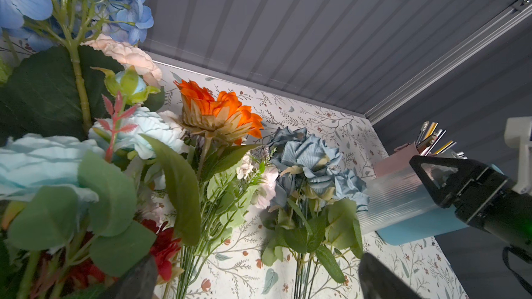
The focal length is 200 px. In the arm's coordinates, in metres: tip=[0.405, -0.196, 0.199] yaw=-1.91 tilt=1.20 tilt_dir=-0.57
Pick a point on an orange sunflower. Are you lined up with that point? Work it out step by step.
Orange sunflower: pixel (223, 118)
Going straight down, the gripper lands at: (179, 293)
Error right in the picture ≈ -0.012 m (measured in the arm's xy plane; from this camera angle, the point appears right of the landing spot)
Error up in the picture ≈ 0.121 m
Picture right, in the arm's axes = (cos(yaw), sin(yaw)) = (cos(-1.91), sin(-1.91)) = (-0.333, -0.943)
Picture up, in the arm's axes = (-sin(yaw), cos(yaw)) = (0.943, -0.333)
Move = error right × picture right + error up × picture up = -0.012 × (-0.333, -0.943) + 0.121 × (0.943, -0.333) = (0.118, -0.029) m
Goal = tip + move = (0.405, -0.196) + (0.118, -0.029) = (0.523, -0.225) m
Distance to move = √(0.118² + (-0.029)²) = 0.122 m
Lined up (within 0.02 m)? 0.122 ≥ 0.02, so no
